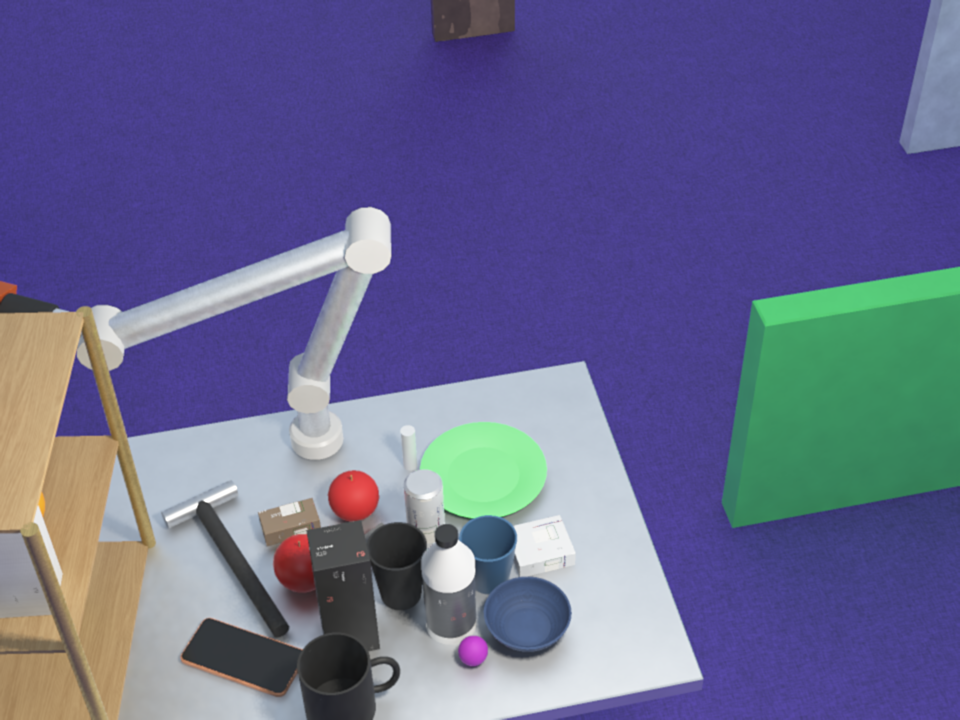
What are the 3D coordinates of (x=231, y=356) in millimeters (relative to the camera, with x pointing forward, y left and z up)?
(3724, 616, 9)

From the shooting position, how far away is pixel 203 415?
3.586 m

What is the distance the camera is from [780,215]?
4068mm

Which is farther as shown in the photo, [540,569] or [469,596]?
[540,569]

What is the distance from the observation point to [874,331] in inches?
116.30

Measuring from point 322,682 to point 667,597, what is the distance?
1.584 ft

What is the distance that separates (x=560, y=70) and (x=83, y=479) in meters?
2.931

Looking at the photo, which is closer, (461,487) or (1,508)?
(1,508)

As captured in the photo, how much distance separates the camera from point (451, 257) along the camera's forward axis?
3.971 meters

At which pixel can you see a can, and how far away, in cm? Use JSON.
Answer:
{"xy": [424, 502], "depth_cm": 202.9}

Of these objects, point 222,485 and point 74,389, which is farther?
point 74,389

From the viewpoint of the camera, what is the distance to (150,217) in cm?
410.8

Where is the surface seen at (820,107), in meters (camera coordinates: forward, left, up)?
(4.410, -0.999, 0.741)

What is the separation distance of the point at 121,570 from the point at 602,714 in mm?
1233

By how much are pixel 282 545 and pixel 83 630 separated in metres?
0.290

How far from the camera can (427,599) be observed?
1.966 metres

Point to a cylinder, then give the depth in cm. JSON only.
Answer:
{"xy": [409, 447], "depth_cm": 219.5}

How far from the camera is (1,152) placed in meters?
4.326

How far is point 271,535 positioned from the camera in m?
2.122
